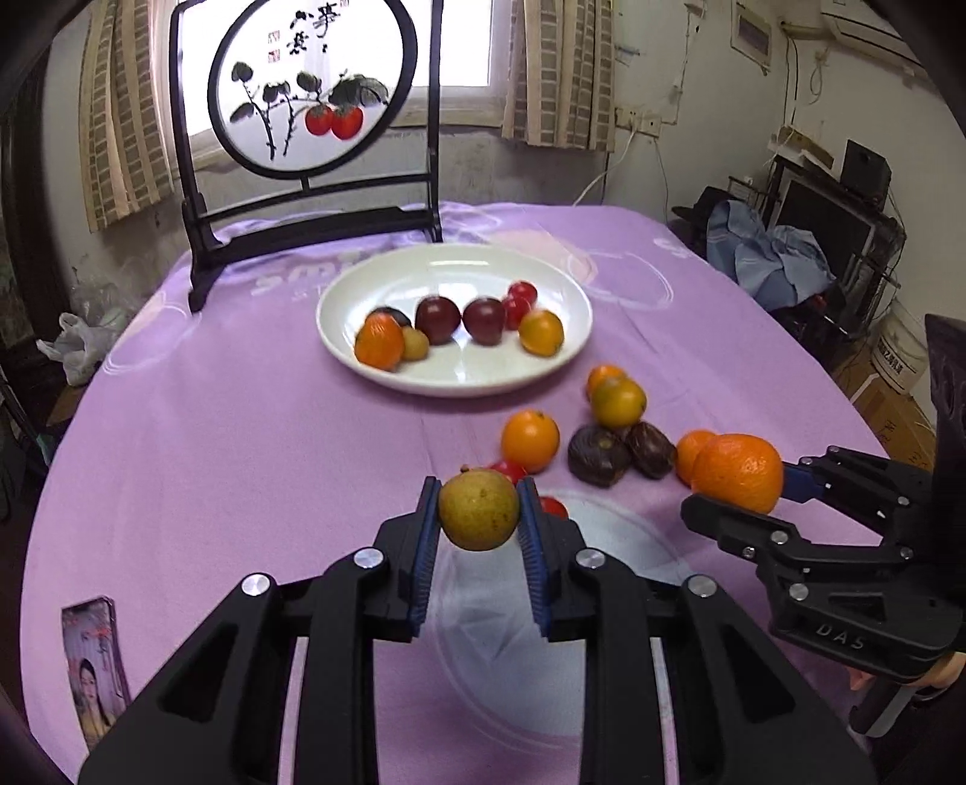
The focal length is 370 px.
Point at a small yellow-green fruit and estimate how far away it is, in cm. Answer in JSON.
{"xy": [479, 511], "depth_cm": 9.6}
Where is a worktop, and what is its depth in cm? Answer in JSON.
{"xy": [242, 435], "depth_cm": 24.5}
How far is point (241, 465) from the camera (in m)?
0.227
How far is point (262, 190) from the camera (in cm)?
83.1
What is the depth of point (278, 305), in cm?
36.7
